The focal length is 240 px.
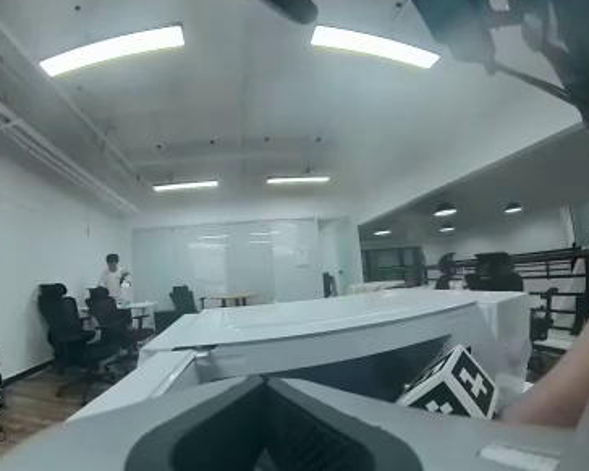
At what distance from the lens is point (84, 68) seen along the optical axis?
7.061 feet

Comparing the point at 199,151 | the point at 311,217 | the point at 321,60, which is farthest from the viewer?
the point at 311,217

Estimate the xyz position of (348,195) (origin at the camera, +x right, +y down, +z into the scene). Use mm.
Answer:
(1456, -1091, 6554)

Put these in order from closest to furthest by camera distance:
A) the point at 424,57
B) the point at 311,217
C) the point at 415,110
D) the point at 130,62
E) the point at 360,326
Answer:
the point at 360,326 < the point at 424,57 < the point at 130,62 < the point at 415,110 < the point at 311,217

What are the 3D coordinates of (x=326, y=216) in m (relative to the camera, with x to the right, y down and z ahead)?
(0.817, -0.507, 6.342)

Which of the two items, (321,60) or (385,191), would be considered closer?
(321,60)

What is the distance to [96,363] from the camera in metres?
2.11

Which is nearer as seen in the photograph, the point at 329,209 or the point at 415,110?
the point at 415,110

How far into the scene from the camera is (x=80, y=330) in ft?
6.77

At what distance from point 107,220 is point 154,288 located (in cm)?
190.8

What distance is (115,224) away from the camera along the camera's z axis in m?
4.71

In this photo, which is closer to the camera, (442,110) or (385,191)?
(442,110)

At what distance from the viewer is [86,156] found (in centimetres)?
351.9

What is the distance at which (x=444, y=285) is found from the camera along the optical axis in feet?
6.53

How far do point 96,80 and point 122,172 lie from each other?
8.429 ft

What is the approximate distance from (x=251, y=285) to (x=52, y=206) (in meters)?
4.31

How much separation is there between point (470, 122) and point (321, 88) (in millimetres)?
2217

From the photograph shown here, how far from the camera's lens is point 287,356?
0.731 feet

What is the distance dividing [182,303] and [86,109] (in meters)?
4.10

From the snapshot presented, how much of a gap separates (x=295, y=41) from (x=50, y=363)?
547.4cm

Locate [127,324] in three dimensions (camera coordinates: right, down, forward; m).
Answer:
(-2.329, 1.227, 2.783)

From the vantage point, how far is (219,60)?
2.78 m

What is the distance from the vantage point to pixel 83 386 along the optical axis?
6.130ft
